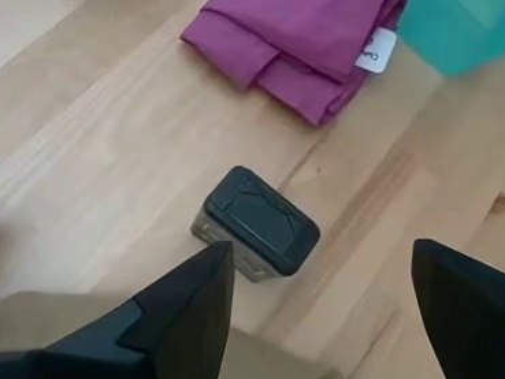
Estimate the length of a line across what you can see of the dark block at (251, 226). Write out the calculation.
True span ≈ 5.7 cm
Endpoints: (211, 193), (300, 266)
Span in pixels = √((300 - 211)² + (266 - 193)²) = 115 px
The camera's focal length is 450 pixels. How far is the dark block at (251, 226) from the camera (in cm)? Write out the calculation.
Distance from the camera = focal length · true span / span in pixels = 450 · 5.7 / 115 = 22.3 cm
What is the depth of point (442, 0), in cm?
31.5
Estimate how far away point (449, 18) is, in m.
0.32
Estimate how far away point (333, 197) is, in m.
0.32
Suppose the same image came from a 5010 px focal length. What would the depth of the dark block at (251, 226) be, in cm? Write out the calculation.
Distance from the camera = focal length · true span / span in pixels = 5010 · 5.7 / 115 = 248.3 cm
